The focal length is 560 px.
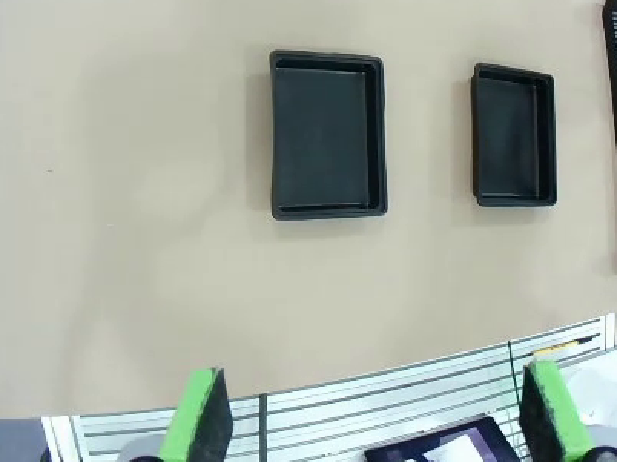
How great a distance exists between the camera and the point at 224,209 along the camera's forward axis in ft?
2.040

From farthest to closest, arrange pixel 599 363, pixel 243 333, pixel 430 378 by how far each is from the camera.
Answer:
pixel 599 363 > pixel 430 378 > pixel 243 333

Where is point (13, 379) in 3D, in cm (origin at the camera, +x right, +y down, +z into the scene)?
(-34.2, 17.1, 55.9)

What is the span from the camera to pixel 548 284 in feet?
2.504

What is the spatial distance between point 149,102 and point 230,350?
0.296 metres

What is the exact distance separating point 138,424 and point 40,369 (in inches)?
8.64

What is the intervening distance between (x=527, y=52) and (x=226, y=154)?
0.456 metres

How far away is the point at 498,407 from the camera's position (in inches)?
35.85

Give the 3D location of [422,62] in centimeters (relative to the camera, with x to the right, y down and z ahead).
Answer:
(14.5, -21.8, 68.2)

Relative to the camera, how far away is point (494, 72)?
69.4 cm

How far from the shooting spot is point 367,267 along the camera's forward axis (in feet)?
2.219

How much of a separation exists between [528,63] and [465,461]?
0.632 meters

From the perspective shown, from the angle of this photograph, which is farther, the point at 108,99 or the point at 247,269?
the point at 247,269

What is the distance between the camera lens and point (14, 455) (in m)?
1.352

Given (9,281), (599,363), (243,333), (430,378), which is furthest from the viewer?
(599,363)

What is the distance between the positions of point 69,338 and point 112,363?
56 mm

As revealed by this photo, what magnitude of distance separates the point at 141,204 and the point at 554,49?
622 mm

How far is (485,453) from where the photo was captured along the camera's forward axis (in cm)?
83.8

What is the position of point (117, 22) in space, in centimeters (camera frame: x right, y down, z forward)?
(-22.0, -23.0, 57.0)

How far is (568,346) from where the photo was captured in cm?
95.0

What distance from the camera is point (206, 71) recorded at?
0.605 meters

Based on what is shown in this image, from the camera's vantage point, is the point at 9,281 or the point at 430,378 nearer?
the point at 9,281
